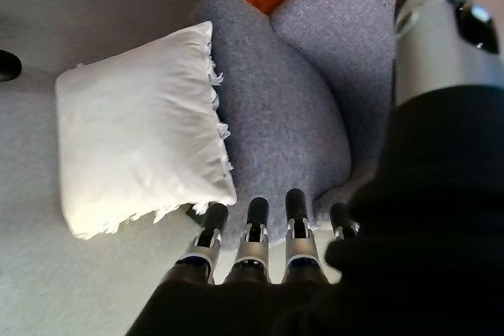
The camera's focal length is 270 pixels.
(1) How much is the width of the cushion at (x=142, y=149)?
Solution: Best guess: 32.3 centimeters.
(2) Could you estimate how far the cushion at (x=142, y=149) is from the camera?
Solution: 47.9 centimeters from the camera.
